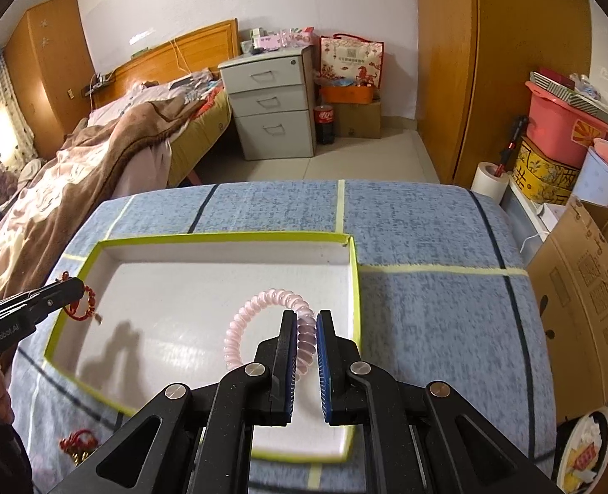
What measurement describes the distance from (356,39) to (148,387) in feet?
5.223

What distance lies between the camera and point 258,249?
20.6 centimetres

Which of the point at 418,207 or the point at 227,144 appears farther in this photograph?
the point at 227,144

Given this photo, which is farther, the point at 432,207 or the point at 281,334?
the point at 432,207

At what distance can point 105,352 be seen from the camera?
0.551ft

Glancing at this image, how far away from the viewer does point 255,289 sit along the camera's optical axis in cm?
20.0

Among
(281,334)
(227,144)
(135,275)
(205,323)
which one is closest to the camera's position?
(281,334)

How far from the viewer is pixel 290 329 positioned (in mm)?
100

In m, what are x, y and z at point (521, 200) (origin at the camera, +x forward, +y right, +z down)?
(0.626, 0.733, -0.163)

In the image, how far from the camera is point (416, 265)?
0.197m

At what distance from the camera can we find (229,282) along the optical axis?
208 millimetres

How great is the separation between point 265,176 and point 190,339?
1146mm

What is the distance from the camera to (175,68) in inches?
48.88

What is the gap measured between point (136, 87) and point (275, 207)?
1904 mm

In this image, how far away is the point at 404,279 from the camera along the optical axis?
0.191 m

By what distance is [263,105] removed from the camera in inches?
42.97

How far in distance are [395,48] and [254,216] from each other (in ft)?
4.997

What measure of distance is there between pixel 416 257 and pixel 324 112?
125.4cm

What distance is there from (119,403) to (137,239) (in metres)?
0.155

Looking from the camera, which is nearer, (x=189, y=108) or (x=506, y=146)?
(x=506, y=146)

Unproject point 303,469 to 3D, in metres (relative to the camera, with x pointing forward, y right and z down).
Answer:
(0.111, -0.001, 0.132)

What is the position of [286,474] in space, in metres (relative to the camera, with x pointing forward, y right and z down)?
(0.108, -0.010, 0.136)

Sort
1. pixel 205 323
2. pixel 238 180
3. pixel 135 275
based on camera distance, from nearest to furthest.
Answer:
pixel 205 323, pixel 135 275, pixel 238 180
